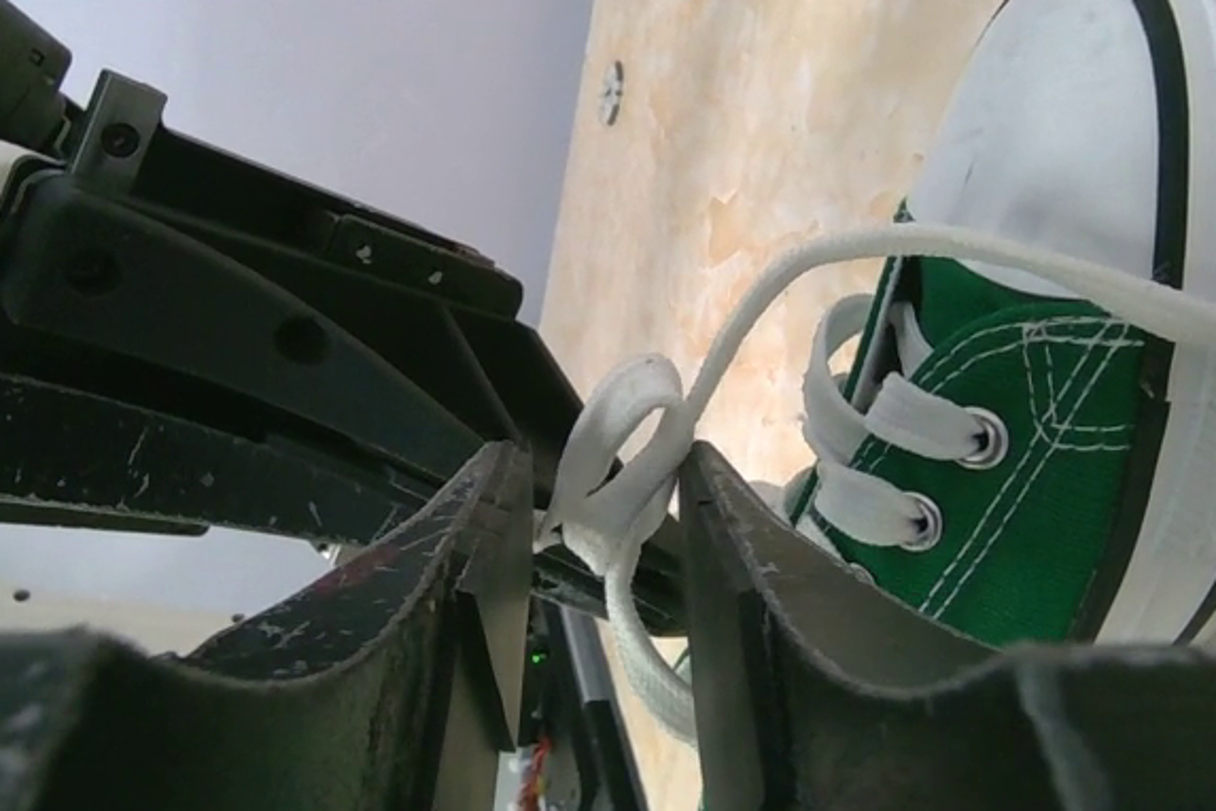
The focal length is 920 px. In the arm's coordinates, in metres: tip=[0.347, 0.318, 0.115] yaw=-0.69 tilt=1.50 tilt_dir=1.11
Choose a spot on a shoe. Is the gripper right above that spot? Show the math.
Shoe: pixel (1070, 432)
Where the gripper would land: (617, 459)
Error right in the image ~ 0.037 m
Error up in the image ~ -0.002 m
Image right, in the arm's axes = (cos(yaw), sin(yaw)) = (cos(-0.69), sin(-0.69)) = (0.771, -0.637)
Image up, in the arm's axes = (-sin(yaw), cos(yaw)) = (0.637, 0.771)
Move = error right * image right + error up * image up = 0.037 * (0.771, -0.637) + (-0.002) * (0.637, 0.771) = (0.027, -0.025) m
New position = tip + move = (0.347, 0.318) + (0.027, -0.025) = (0.374, 0.293) m
Length of the move = sqrt(0.027**2 + (-0.025)**2) = 0.037 m
Lined up (within 0.02 m)? 0.037 >= 0.02, so no
